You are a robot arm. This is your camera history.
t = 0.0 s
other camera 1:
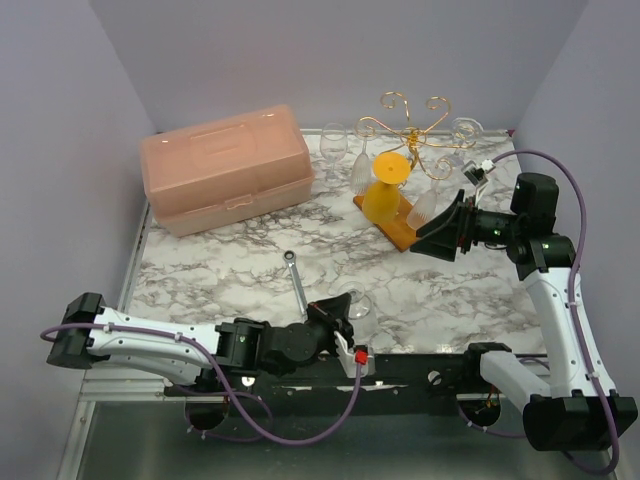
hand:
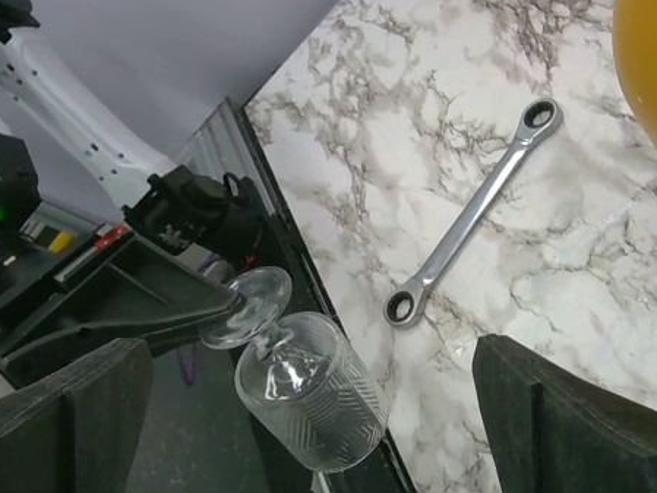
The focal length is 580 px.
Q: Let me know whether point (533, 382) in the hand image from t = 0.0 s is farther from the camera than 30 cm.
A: nope
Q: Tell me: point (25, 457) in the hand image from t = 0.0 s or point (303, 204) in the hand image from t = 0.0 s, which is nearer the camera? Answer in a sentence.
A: Of point (25, 457) in the hand image from t = 0.0 s and point (303, 204) in the hand image from t = 0.0 s, the camera is closer to point (25, 457) in the hand image from t = 0.0 s.
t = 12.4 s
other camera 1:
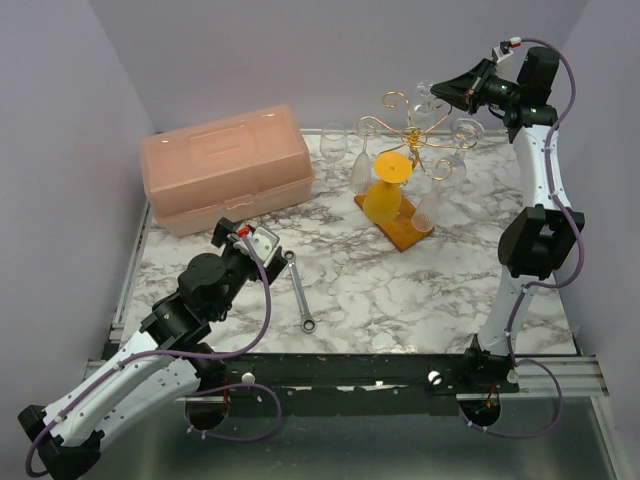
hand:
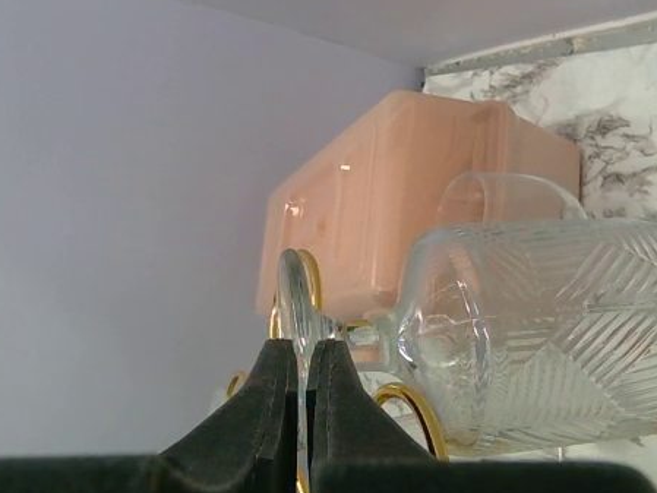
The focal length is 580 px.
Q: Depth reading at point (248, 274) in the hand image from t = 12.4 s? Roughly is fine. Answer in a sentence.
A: The camera sees point (248, 274) in the hand image from t = 12.4 s at a depth of 95 cm.
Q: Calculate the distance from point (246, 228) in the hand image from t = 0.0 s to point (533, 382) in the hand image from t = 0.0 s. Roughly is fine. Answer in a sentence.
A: The distance of point (246, 228) in the hand image from t = 0.0 s from point (533, 382) in the hand image from t = 0.0 s is about 57 cm.
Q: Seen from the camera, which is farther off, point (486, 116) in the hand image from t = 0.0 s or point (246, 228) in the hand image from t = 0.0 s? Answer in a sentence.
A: Between point (486, 116) in the hand image from t = 0.0 s and point (246, 228) in the hand image from t = 0.0 s, the object deeper in the scene is point (246, 228) in the hand image from t = 0.0 s.
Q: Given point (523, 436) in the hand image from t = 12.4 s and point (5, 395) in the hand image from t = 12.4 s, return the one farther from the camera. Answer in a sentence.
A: Depth comparison of point (523, 436) in the hand image from t = 12.4 s and point (5, 395) in the hand image from t = 12.4 s: the farther is point (5, 395) in the hand image from t = 12.4 s.
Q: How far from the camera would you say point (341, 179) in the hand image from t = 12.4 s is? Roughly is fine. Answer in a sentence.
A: The camera is separated from point (341, 179) in the hand image from t = 12.4 s by 58 cm.
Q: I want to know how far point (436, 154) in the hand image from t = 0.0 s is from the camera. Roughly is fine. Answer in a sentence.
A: The depth of point (436, 154) in the hand image from t = 0.0 s is 55 cm.
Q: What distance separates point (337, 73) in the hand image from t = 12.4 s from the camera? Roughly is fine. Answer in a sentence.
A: The picture puts point (337, 73) in the hand image from t = 12.4 s at a depth of 93 cm.
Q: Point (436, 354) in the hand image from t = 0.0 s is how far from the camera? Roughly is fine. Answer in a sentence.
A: As far as I can tell, point (436, 354) in the hand image from t = 0.0 s is 47 cm from the camera.
